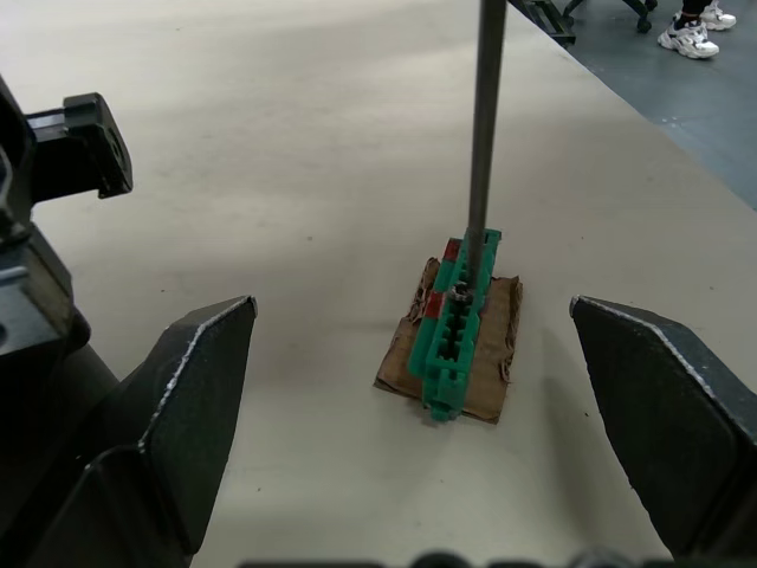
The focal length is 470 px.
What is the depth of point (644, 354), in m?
0.07
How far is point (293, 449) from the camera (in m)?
0.09
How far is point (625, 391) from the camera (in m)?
0.08
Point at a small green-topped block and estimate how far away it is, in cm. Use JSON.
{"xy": [442, 352], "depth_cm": 9.5}
